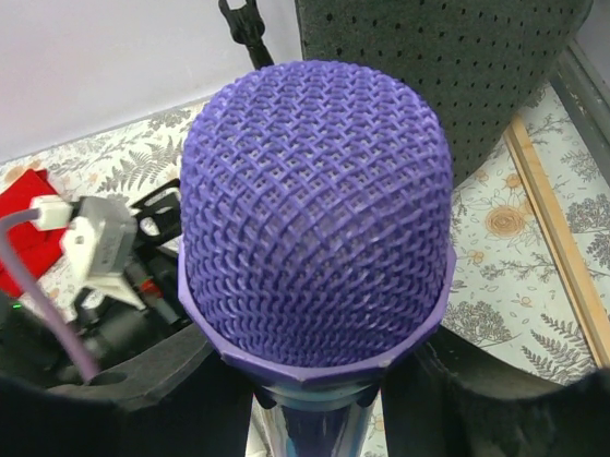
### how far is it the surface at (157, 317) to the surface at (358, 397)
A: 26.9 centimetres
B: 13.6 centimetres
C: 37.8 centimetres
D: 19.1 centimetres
A

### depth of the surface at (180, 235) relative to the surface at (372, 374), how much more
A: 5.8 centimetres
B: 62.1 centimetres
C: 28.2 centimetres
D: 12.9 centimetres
C

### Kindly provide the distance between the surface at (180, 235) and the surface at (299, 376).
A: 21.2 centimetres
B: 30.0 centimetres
B

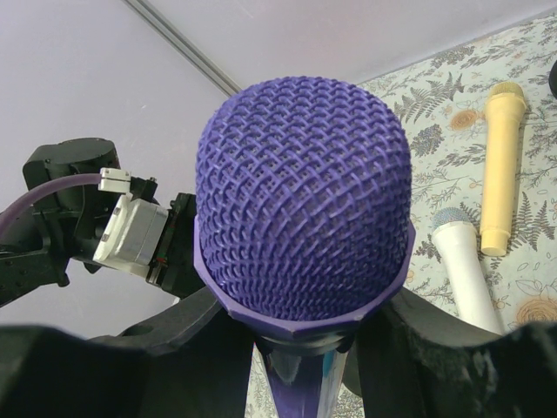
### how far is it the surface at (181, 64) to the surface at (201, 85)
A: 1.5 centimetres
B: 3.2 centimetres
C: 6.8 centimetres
C

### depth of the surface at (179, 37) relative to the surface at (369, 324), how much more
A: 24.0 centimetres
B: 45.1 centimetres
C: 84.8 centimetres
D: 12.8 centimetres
C

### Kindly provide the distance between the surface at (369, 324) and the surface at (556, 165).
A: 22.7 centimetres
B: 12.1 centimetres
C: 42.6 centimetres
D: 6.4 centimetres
C

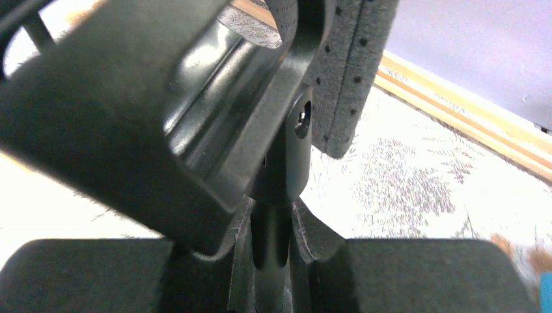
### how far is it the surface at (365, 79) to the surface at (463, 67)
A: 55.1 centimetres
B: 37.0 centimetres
B

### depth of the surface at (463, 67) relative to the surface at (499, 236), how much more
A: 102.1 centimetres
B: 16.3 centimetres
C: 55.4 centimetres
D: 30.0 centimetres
B

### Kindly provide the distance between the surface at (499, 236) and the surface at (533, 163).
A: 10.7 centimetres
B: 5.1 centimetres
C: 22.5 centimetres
A

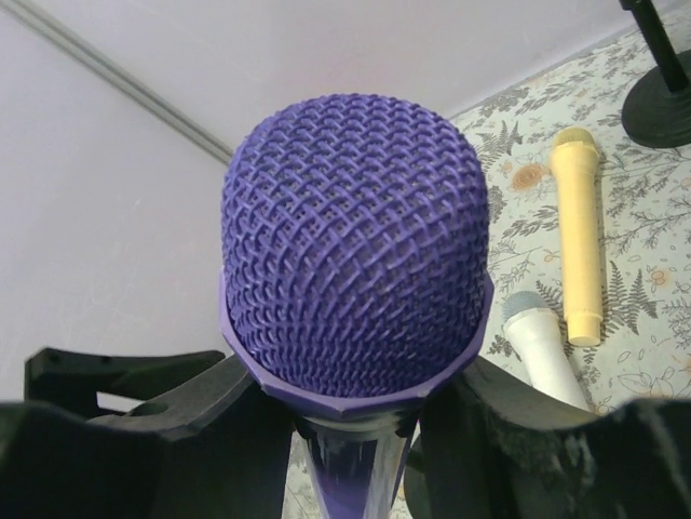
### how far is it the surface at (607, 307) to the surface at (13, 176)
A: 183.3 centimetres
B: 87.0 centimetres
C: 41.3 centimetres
B

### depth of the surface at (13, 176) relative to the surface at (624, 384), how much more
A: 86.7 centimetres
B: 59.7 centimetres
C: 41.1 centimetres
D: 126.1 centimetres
C

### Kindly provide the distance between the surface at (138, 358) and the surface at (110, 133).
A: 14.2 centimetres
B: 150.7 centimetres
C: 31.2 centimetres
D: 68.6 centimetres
D

